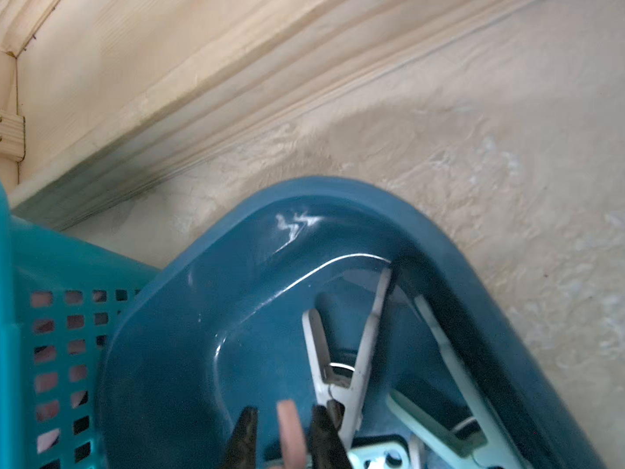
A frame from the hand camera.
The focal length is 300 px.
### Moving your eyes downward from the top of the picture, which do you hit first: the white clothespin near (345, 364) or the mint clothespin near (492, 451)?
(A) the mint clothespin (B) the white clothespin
(B) the white clothespin

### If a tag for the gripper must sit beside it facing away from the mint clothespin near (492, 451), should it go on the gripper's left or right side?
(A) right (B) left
(B) left

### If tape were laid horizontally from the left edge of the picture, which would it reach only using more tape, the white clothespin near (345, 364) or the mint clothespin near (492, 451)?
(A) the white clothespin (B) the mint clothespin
(B) the mint clothespin

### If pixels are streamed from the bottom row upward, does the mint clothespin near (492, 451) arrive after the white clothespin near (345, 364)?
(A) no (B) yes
(A) no

